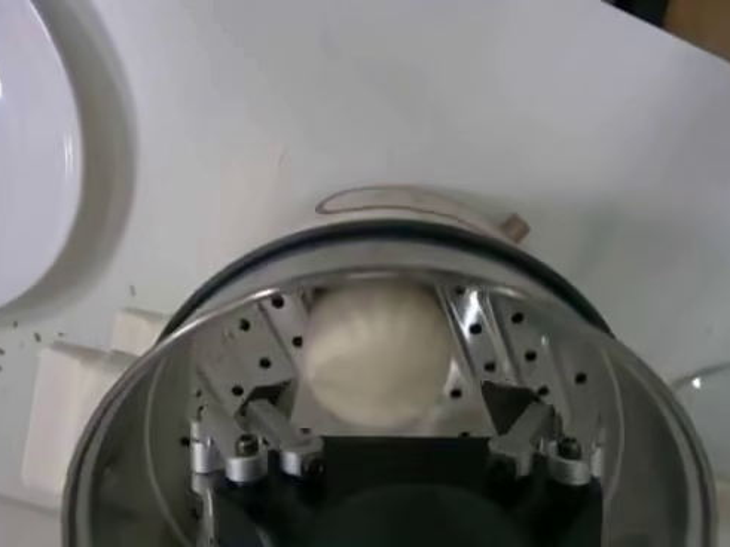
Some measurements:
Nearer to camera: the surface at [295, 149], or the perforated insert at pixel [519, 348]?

the perforated insert at pixel [519, 348]

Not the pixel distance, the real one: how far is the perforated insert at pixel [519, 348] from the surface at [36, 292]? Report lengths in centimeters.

39.7 cm

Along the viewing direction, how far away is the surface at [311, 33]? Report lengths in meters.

0.343 m

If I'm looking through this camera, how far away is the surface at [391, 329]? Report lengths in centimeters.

22.3 cm

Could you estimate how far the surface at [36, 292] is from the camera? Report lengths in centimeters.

41.6 cm

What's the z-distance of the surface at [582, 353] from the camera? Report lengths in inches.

10.5 in

